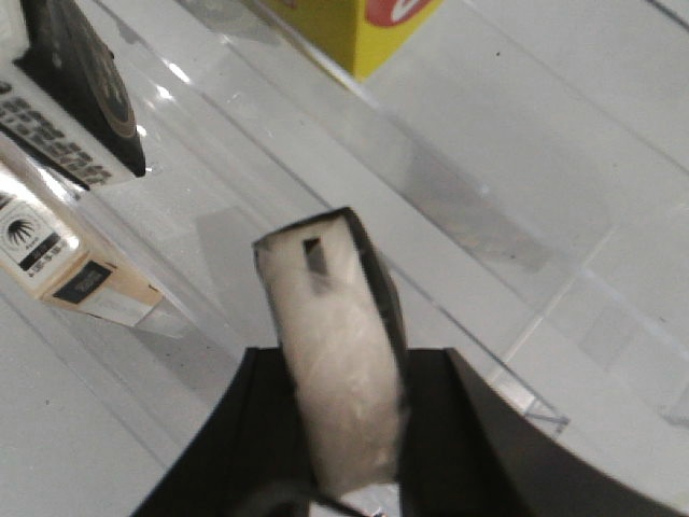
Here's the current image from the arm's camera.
**Question:** Next: pixel (474, 38) or pixel (247, 305), which is closer to the camera?
**Answer:** Pixel (247, 305)

**Question:** How far off is pixel (177, 75) from whoever took this picture, in cm?
**Answer:** 28.7 cm

**Question:** How far away does pixel (467, 298) sit from the point where this was shot, in cm?
**Answer:** 26.4 cm

**Question:** Give me the range from the camera to pixel (445, 137). Report lengths in cm.
**Answer:** 28.6 cm

**Question:** Report the point-to-point distance between pixel (247, 305) and pixel (445, 137). Report lengths in cm.
**Answer:** 13.7 cm

**Question:** Does pixel (556, 340) fall at a range of less than 50 cm from the camera? Return a boolean.
**Answer:** True

**Question:** What is the distance between pixel (474, 38) and pixel (177, 75), measured point to point, in cm?
**Answer:** 16.6 cm

